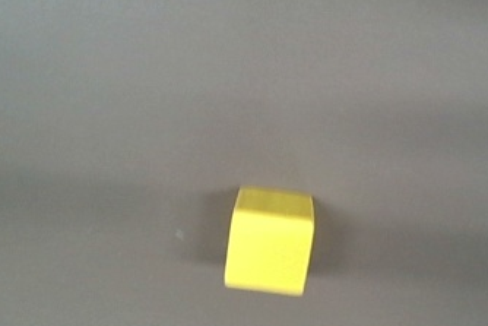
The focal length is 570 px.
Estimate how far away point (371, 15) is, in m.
0.354
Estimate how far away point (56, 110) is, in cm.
36.5
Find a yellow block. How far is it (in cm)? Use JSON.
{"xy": [272, 220], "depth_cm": 33.5}
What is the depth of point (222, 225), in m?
0.390
